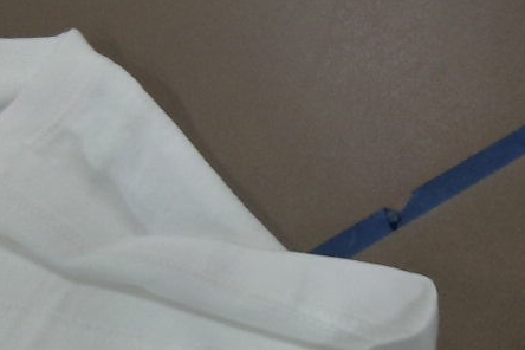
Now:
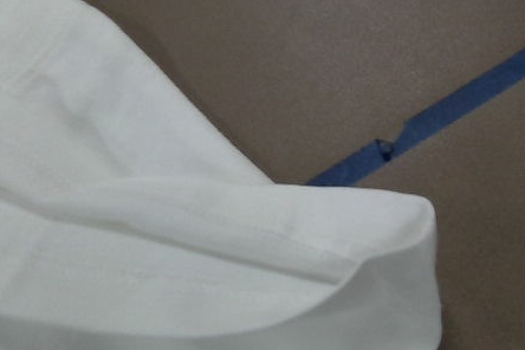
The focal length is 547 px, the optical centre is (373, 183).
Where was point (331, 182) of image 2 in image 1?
[340, 248]
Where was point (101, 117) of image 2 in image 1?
[121, 174]
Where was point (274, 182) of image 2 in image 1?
[285, 248]
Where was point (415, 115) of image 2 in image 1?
[422, 184]
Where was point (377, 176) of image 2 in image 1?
[384, 244]
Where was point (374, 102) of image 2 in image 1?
[383, 169]
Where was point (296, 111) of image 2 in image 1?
[308, 176]
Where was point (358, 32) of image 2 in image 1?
[370, 99]
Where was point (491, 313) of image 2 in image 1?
out of view
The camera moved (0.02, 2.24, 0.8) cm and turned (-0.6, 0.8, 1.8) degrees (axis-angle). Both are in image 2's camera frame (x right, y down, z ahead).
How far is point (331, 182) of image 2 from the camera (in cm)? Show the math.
In image 1: (340, 248)
Lens distortion: small
Without the rotation = (340, 248) rotated by (0.6, -0.8, -1.8) degrees = (334, 243)
Shift in y = 243 - 182 = 61 px
Pixels from centre = 243 - 183 = 60 px
Depth = (focal length * move down - pixels from centre * move ahead) / shift = (547 * 2.24 - 60 * 0.8) / 61 = (1225.28 - 48) / 61 = 1177.28 / 61 = 19.3 cm
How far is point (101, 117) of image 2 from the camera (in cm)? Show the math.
In image 1: (121, 174)
Lens distortion: small
Without the rotation = (121, 174) rotated by (0.6, -0.8, -1.8) degrees = (111, 176)
Shift in y = 176 - 117 = 59 px
Pixels from centre = 176 - 183 = -7 px
Depth = (focal length * move down - pixels from centre * move ahead) / shift = (547 * 2.24 - (-7) * 0.8) / 59 = (1225.28 - (-5.6)) / 59 = 1230.88 / 59 = 20.9 cm
